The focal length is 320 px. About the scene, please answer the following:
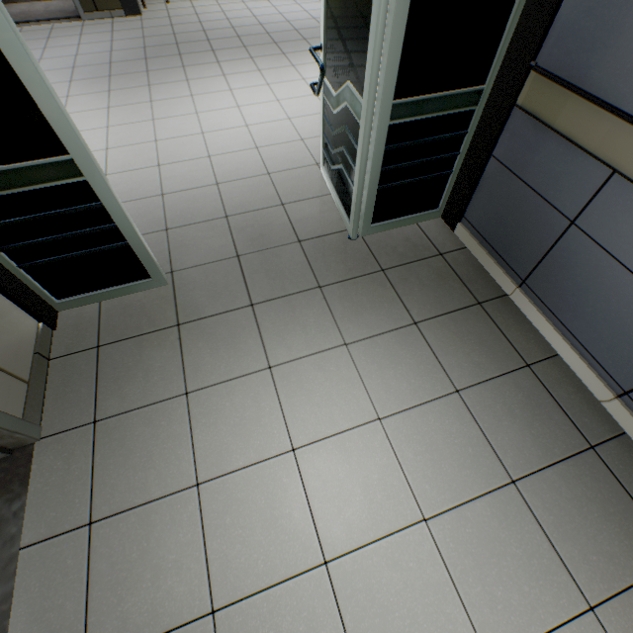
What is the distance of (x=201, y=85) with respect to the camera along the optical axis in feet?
13.8

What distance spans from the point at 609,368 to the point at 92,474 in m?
2.80

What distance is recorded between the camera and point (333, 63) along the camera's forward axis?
85.6 inches

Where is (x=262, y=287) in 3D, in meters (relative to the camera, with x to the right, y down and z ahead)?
(-0.39, -0.21, 2.29)

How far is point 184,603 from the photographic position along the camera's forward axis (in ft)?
4.39

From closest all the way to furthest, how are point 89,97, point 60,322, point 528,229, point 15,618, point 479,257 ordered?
point 15,618 < point 528,229 < point 60,322 < point 479,257 < point 89,97

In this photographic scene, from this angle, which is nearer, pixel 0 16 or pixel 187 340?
pixel 0 16

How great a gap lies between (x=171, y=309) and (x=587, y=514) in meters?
2.59

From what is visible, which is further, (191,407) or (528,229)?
(528,229)

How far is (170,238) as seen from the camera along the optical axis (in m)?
2.58

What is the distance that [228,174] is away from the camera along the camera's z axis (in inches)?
121

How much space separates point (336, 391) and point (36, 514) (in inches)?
62.5

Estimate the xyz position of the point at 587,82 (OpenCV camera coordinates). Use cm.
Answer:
(126, -109, 147)

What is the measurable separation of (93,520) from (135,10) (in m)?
8.28

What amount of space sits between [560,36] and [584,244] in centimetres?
101

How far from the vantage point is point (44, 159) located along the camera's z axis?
1486 mm

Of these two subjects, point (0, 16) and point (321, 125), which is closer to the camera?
point (0, 16)

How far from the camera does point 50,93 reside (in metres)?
1.30

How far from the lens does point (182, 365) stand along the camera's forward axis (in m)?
1.95

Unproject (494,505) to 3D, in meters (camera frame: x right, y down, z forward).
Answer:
(0.86, 0.92, 1.53)

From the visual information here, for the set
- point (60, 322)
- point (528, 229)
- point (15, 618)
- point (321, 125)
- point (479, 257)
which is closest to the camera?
point (15, 618)

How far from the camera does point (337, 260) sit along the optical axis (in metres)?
2.44

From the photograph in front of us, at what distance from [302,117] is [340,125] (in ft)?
5.75
